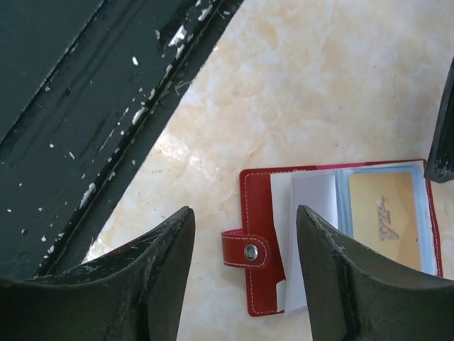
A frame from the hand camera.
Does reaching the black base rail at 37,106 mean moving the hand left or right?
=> left
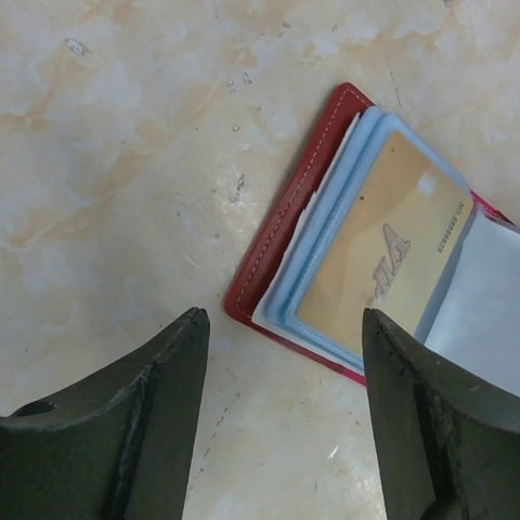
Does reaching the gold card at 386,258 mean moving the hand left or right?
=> right
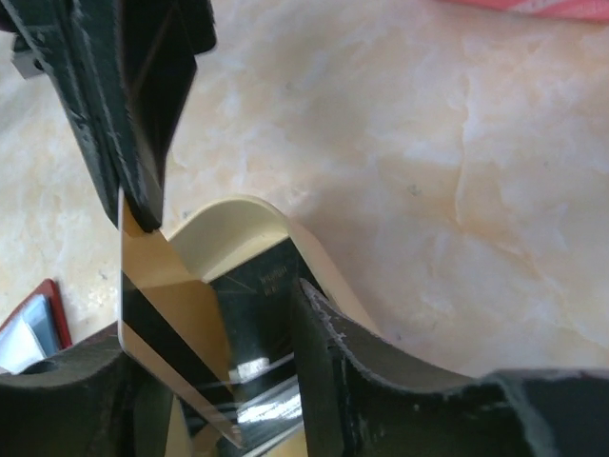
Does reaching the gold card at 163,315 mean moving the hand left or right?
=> left
